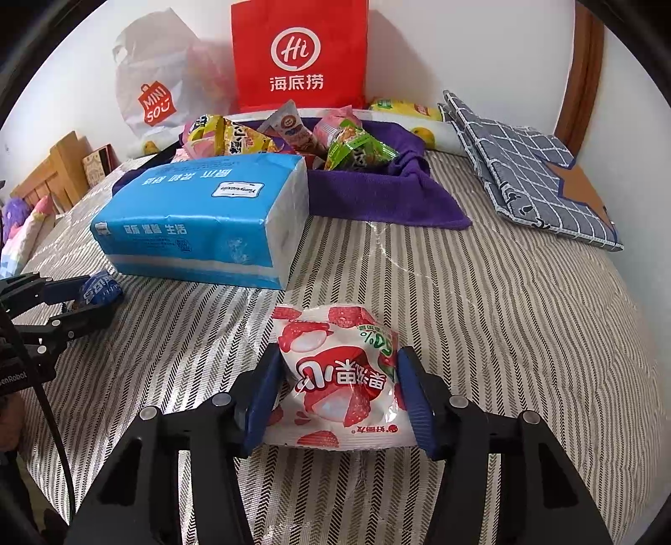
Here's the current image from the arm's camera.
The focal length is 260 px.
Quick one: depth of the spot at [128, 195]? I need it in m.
~0.130 m
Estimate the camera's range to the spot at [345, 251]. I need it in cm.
~18.0 cm
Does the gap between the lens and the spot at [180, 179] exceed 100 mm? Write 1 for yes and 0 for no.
1
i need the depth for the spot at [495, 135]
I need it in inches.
~12.2 in
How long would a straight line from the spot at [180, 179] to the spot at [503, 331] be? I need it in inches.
~9.0 in
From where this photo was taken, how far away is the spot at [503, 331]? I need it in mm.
~139 mm
